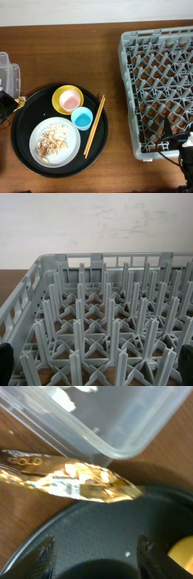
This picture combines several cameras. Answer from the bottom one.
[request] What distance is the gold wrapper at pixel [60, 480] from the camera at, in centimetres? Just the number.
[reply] 16.1
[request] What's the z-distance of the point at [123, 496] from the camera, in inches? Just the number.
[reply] 6.9
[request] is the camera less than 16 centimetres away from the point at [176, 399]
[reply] Yep
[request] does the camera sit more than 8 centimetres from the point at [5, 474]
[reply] Yep
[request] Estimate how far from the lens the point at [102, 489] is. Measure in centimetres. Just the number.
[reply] 17.0
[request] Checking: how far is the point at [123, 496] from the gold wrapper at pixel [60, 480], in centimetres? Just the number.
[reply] 6.4
